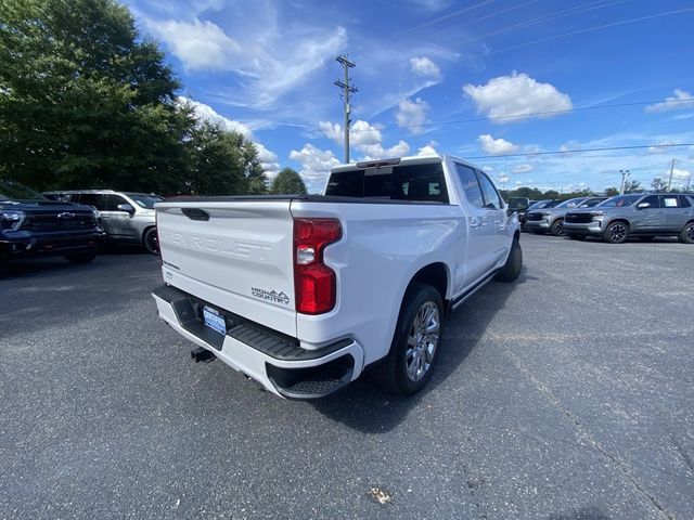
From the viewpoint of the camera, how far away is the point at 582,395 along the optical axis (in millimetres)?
2566

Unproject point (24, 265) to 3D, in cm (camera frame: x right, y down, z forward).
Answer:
(-722, 13, 730)

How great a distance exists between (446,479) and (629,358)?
2.59 m

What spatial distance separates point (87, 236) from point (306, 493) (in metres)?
7.58

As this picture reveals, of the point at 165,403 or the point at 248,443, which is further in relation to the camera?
the point at 165,403

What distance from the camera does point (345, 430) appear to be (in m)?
2.20

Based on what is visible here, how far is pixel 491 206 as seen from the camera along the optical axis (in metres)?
4.41

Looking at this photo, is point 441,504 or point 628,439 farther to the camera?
point 628,439

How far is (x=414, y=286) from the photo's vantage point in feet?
8.48

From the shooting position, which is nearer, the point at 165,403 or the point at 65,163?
the point at 165,403

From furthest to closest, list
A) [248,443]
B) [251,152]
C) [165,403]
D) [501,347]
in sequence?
[251,152]
[501,347]
[165,403]
[248,443]

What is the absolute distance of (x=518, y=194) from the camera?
149 feet

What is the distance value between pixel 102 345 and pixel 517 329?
15.1ft

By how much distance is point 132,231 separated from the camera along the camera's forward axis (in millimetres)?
8922

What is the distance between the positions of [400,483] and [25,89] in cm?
1844

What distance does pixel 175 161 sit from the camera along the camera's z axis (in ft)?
52.9

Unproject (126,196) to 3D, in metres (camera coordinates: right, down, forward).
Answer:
(-6.09, -1.75, 9.00)

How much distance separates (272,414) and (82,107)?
16.4 metres

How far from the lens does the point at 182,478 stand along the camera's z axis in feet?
5.96

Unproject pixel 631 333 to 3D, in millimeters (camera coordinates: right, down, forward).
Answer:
(3275, 842, 3754)

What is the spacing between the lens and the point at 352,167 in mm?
4145

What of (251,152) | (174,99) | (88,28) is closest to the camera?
(88,28)

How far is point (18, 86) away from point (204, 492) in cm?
1776
